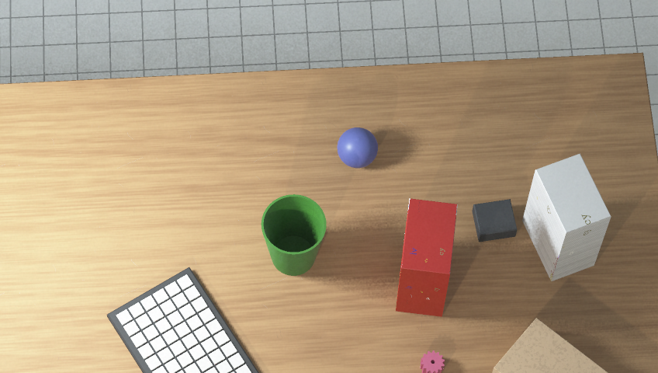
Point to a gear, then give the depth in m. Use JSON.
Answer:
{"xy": [432, 363], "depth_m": 2.895}

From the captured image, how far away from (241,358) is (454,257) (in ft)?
1.08

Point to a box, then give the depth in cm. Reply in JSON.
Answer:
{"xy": [566, 217], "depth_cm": 280.7}

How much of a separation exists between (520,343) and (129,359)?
0.52 meters

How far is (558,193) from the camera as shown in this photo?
282.0 centimetres

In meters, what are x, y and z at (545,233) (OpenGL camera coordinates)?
(0.290, -0.063, -2.897)

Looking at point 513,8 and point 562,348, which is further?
point 513,8

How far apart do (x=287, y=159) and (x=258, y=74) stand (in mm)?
139

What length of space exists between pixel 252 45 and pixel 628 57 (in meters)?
0.95

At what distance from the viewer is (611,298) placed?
2.94 meters

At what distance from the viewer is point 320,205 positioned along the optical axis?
2993 mm

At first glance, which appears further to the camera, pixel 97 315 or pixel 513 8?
pixel 513 8

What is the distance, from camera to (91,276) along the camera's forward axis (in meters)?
2.94

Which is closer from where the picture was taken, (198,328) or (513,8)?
(198,328)

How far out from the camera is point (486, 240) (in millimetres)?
2973

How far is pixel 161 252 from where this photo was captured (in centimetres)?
295.9

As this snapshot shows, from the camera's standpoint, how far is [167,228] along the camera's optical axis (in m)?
2.98

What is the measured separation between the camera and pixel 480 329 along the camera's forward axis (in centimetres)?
292.2

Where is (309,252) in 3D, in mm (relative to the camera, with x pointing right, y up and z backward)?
(-25, -88, -2861)
